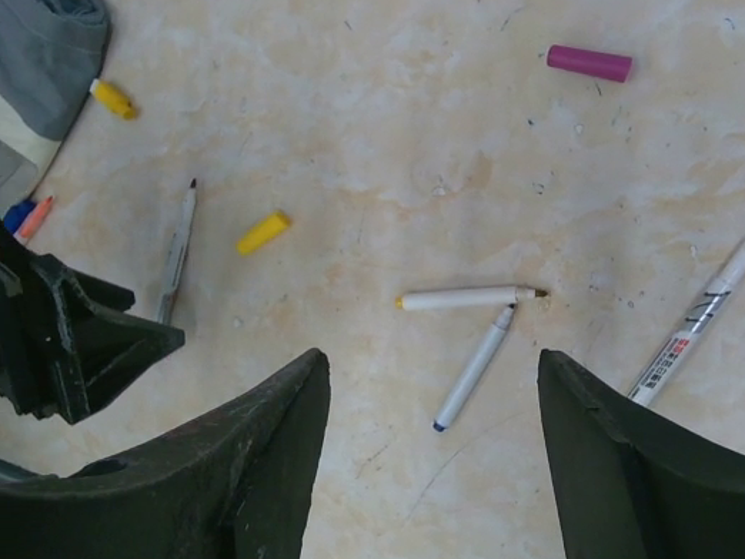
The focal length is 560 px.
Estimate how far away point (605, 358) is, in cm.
28.9
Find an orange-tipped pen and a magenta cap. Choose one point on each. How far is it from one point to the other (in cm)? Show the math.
Orange-tipped pen: at (700, 317), depth ≈ 26.5 cm
Magenta cap: at (590, 64), depth ≈ 27.4 cm
Gap in the image plane ≈ 13.3 cm
Depth gap = 27.4 − 26.5 = 0.9 cm
Straight-line distance = √(gap in the image plane² + depth gap²) = √(13.3² + 0.9²) = 13.3 cm
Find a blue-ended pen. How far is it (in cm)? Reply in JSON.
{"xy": [475, 365], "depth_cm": 30.9}
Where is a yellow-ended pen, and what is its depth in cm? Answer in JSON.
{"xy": [463, 298], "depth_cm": 31.1}
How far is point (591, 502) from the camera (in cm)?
9.5
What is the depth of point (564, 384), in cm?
11.3
